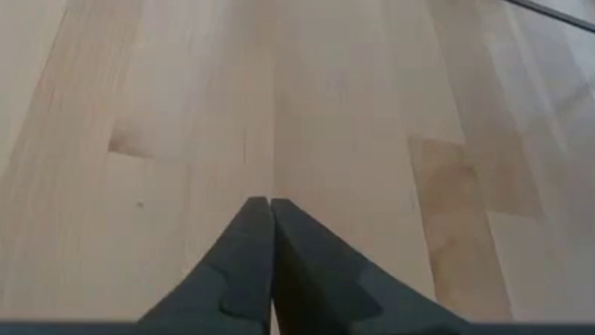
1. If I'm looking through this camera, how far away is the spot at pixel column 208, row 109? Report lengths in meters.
0.295 meters, roughly.
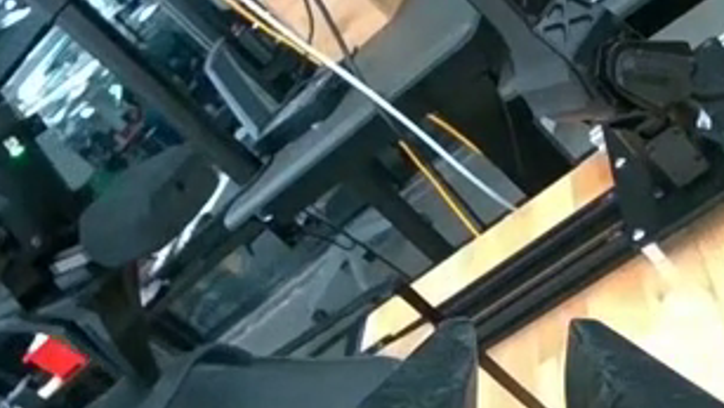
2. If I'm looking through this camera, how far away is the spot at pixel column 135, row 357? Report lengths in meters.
0.417 meters, roughly.
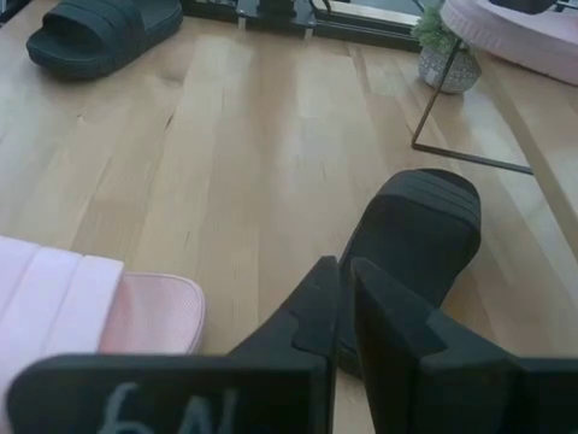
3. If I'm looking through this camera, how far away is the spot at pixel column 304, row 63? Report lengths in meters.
0.569 meters, roughly.
